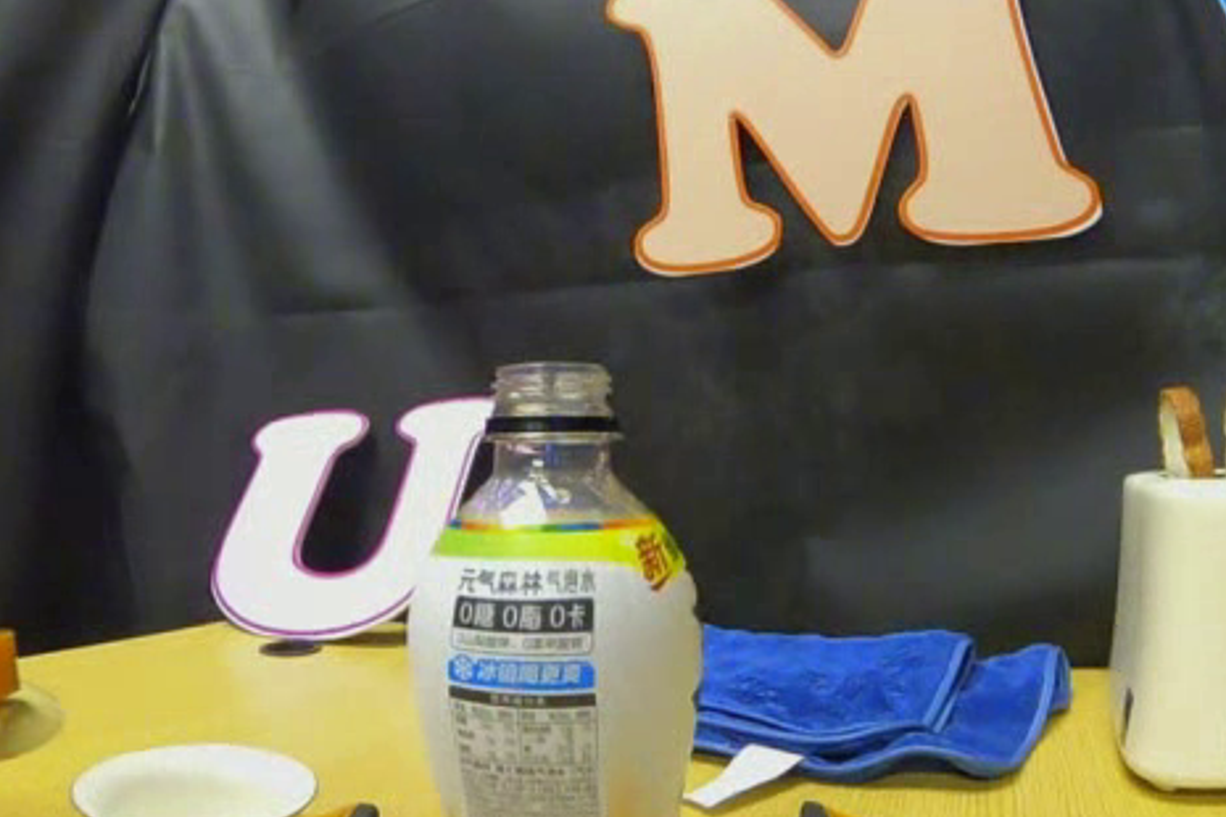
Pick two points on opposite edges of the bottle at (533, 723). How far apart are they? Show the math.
Physical size ≈ 5.4 cm
Edge pixels: (423, 723), (694, 723)
Apparent size = 694 - 423 = 271 px
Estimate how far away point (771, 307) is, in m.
0.680
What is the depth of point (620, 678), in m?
0.150
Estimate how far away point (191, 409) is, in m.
0.940
